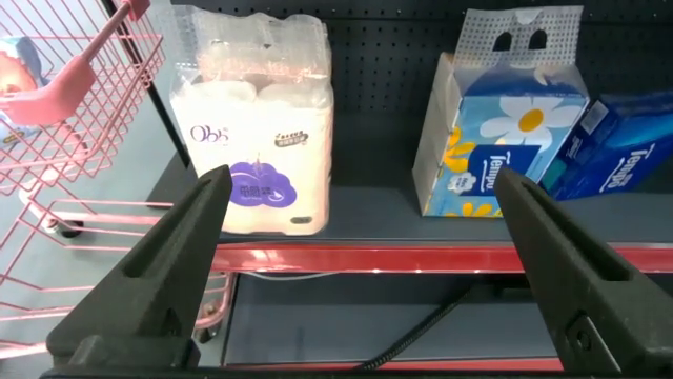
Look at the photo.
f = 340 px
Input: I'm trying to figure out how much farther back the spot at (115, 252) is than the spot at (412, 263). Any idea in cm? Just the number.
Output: 54.6
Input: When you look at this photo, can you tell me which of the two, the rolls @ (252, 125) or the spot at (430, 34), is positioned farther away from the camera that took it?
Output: spot at (430, 34)
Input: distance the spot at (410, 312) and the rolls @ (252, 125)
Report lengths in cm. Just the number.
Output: 63.1
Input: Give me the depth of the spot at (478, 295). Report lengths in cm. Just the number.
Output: 83.9
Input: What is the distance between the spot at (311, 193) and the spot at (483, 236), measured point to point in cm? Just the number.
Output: 24.6
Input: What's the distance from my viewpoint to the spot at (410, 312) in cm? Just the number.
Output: 80.4
